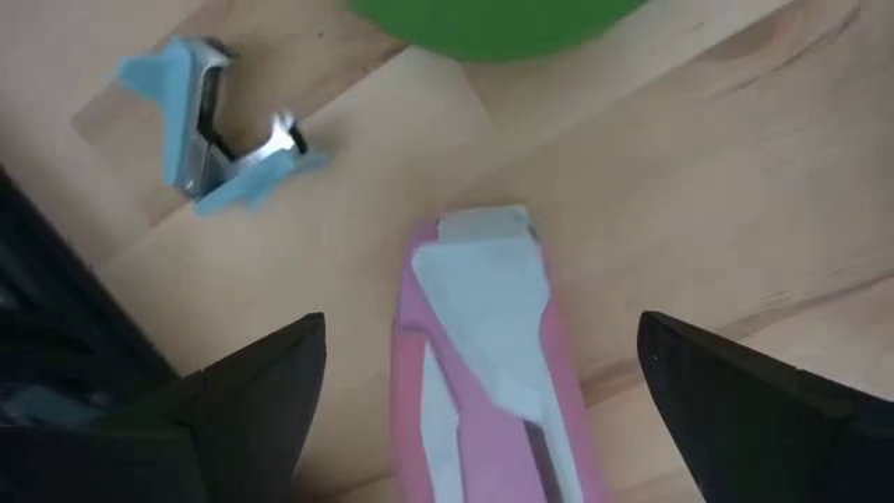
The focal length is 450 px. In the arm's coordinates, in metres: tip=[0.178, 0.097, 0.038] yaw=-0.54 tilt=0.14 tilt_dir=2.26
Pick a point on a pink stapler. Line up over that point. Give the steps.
Pink stapler: pixel (482, 351)
Where the gripper would land: (489, 307)
Gap right in the picture ≈ -0.002 m
Gap up in the picture ≈ -0.015 m
Picture right, in the arm's axes = (cos(yaw), sin(yaw)) = (cos(-0.54), sin(-0.54)) = (0.858, -0.514)
Picture up, in the arm's axes = (-sin(yaw), cos(yaw)) = (0.514, 0.858)
Move = gap right × picture right + gap up × picture up = -0.002 × (0.858, -0.514) + (-0.015) × (0.514, 0.858) = (-0.009, -0.012) m
New position = tip + move = (0.178, 0.097) + (-0.009, -0.012) = (0.169, 0.085) m
Distance to move = √((-0.009)² + (-0.012)²) = 0.015 m
Lined up already (within 0.02 m)? 0.015 < 0.02, so yes
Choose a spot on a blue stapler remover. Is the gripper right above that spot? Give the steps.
Blue stapler remover: pixel (207, 130)
Where the gripper would land: (489, 307)
Gap right in the picture ≈ -0.088 m
Gap up in the picture ≈ 0.044 m
Picture right, in the arm's axes = (cos(yaw), sin(yaw)) = (cos(-0.54), sin(-0.54)) = (0.858, -0.514)
Picture up, in the arm's axes = (-sin(yaw), cos(yaw)) = (0.514, 0.858)
Move = gap right × picture right + gap up × picture up = -0.088 × (0.858, -0.514) + 0.044 × (0.514, 0.858) = (-0.053, 0.083) m
New position = tip + move = (0.178, 0.097) + (-0.053, 0.083) = (0.125, 0.180) m
Distance to move = √((-0.053)² + 0.083²) = 0.098 m
Lined up (within 0.02 m)? 0.098 ≥ 0.02, so no
